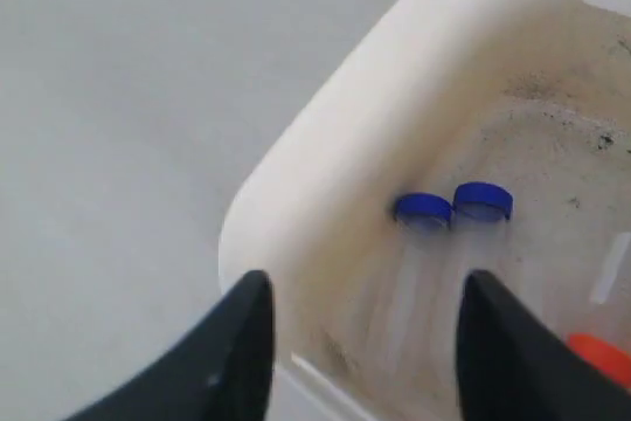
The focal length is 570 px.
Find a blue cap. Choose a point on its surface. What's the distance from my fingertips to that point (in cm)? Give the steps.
Where the fingertips would meet: pixel (369, 310), depth ≈ 12.0 cm
Blue cap: pixel (479, 200), depth ≈ 34.8 cm
Ahead = object depth − fingertip depth = 34.8 − 12.0 = 22.8 cm
Right of the fingertips ≈ 6.6 cm
Down from the fingertips ≈ -0.6 cm
Distance = √(ahead² + right² + down²) = √(22.8² + 6.6² + (-0.6)²) = 23.7 cm
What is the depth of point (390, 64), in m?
0.281
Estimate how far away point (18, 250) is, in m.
0.436
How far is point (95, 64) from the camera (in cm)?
52.6
